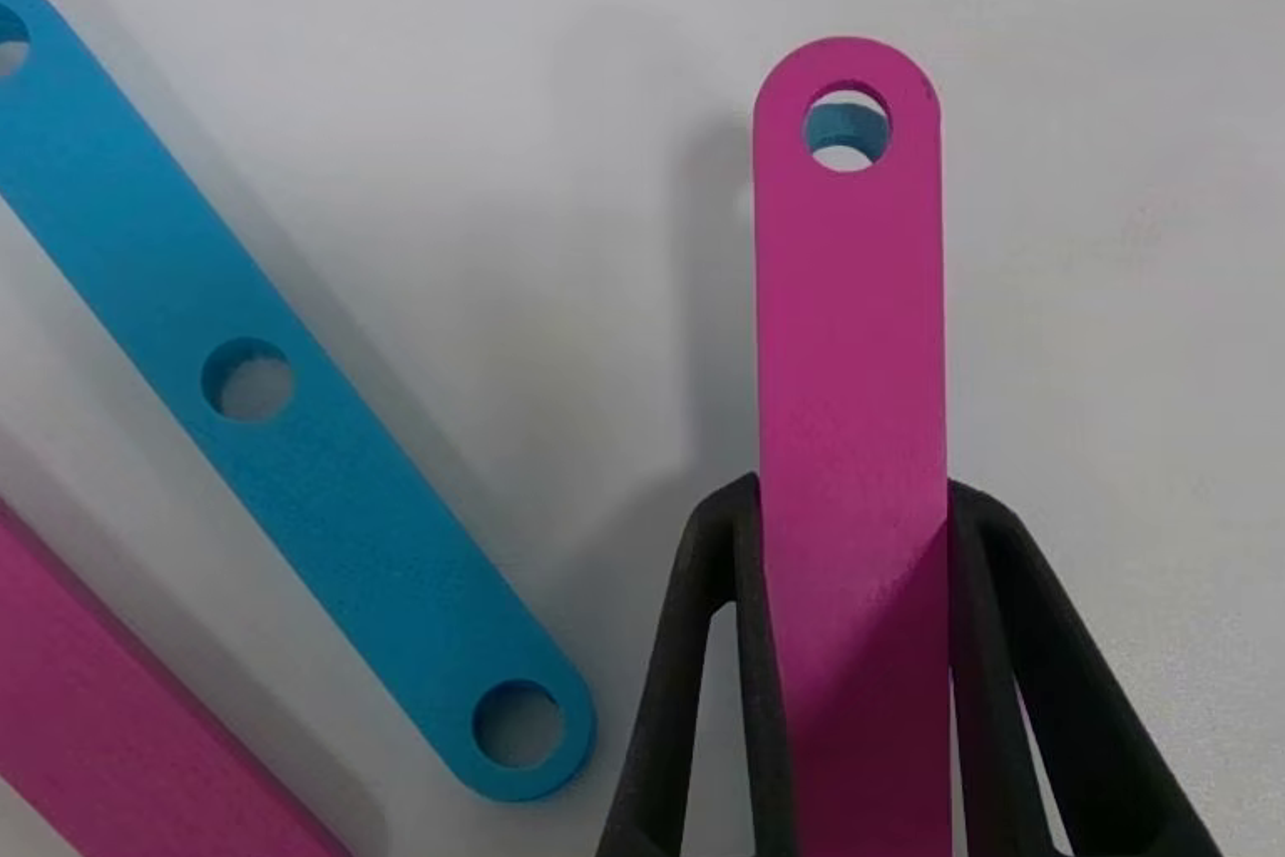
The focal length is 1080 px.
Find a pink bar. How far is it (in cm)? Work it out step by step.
Pixel: (850, 303)
Opposite edges: (763, 543), (946, 540)
Size in the image = sqrt((946 - 763)^2 + (543 - 540)^2) = 183 px
Real size ≈ 1.9 cm
Distance = focal length * real size / size in the image = 1080 * 1.9 / 183 = 11.2 cm
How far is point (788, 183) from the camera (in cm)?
10.9
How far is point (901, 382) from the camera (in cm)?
11.2
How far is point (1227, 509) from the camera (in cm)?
14.9
